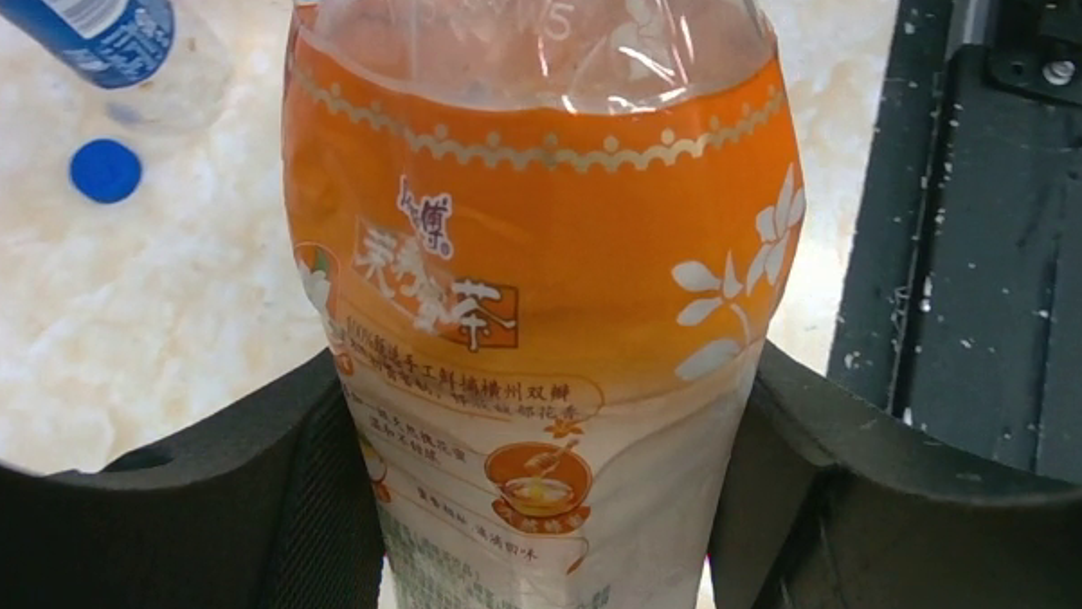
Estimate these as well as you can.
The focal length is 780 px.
(1) Would pushing the orange bottle at x=546, y=175 to the right, as seen from the camera, move it toward the blue cap at x=107, y=164?
Solution: No.
(2) If depth is the z coordinate along the optical axis, pointing away from the lens, is the depth of the orange bottle at x=546, y=175 higher than that of the blue cap at x=107, y=164?
Solution: No.
(3) Rebuilding this photo as paper cutout layers, should the orange bottle at x=546, y=175 be placed behind the blue cap at x=107, y=164?
Solution: No.
